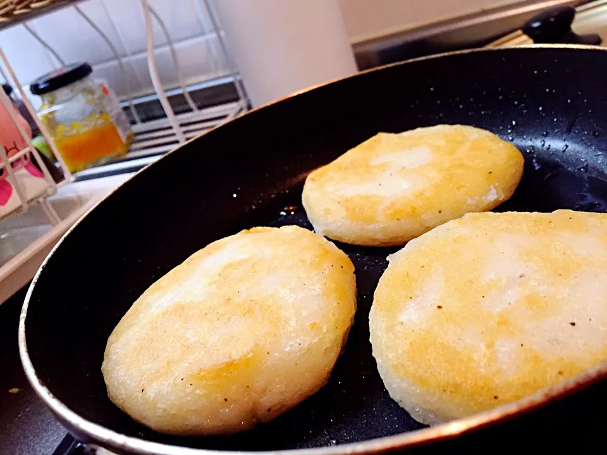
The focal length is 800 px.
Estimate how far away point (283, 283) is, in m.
0.54
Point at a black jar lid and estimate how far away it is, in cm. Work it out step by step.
Location: (60, 78)
Edge pixels: (30, 90), (90, 66)
Size in the image = sqrt((90 - 30)^2 + (90 - 66)^2) = 65 px
Real size ≈ 5.8 cm
Depth = focal length * real size / size in the image = 800 * 5.8 / 65 = 71.4 cm
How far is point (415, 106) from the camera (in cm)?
66.7
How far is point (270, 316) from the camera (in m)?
0.51
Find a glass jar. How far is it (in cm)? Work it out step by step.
Location: (81, 118)
Edge pixels: (51, 72), (110, 159)
Size in the image = sqrt((110 - 51)^2 + (159 - 72)^2) = 105 px
Real size ≈ 10.2 cm
Depth = focal length * real size / size in the image = 800 * 10.2 / 105 = 77.7 cm
